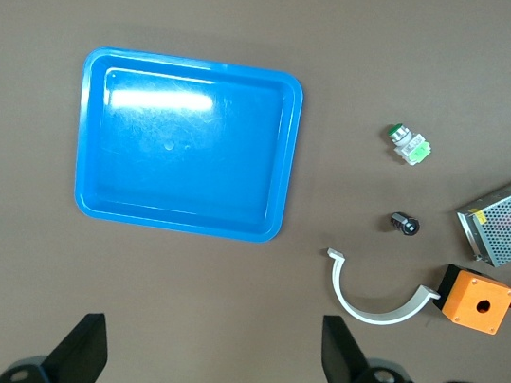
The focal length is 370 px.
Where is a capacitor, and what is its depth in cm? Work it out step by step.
Pixel: (405, 223)
Opposite edges: (391, 217), (418, 230)
Apparent size = sqrt((418 - 391)^2 + (230 - 217)^2) = 30 px
Real size ≈ 4.4 cm
Depth = focal length * real size / apparent size = 370 * 4.4 / 30 = 54.3 cm
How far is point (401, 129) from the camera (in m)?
0.55
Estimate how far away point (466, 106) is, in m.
0.57
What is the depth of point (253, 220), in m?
0.61
